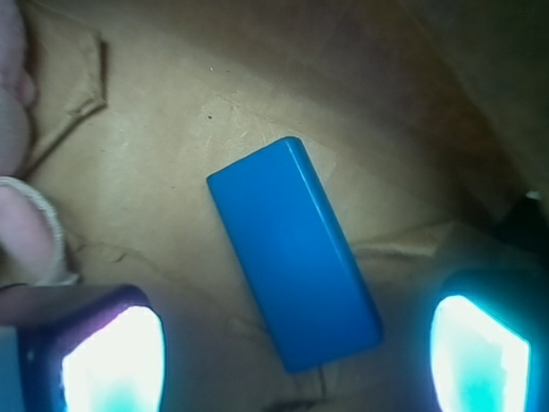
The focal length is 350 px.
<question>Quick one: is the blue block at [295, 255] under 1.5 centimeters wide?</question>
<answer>no</answer>
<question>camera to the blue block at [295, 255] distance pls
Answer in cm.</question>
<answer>about 9.9 centimeters</answer>
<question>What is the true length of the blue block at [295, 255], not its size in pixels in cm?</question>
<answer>about 6.3 centimeters</answer>
